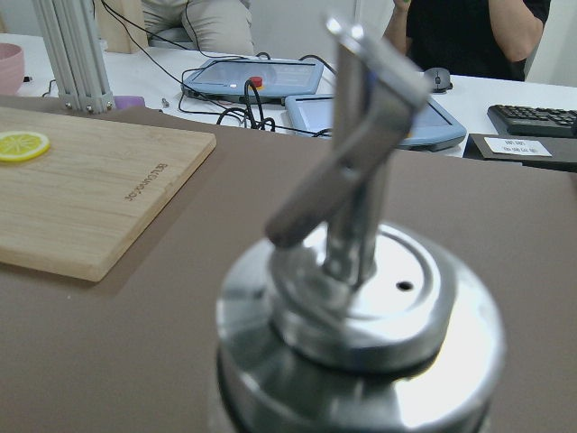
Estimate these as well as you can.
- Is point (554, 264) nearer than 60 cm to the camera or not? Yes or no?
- Yes
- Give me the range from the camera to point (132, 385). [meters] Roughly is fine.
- 0.25 m
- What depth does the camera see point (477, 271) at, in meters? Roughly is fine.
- 0.34 m
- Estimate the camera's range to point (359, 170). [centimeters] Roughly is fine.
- 12 cm
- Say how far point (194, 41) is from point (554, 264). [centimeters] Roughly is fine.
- 140 cm
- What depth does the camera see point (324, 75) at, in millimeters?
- 1006 mm
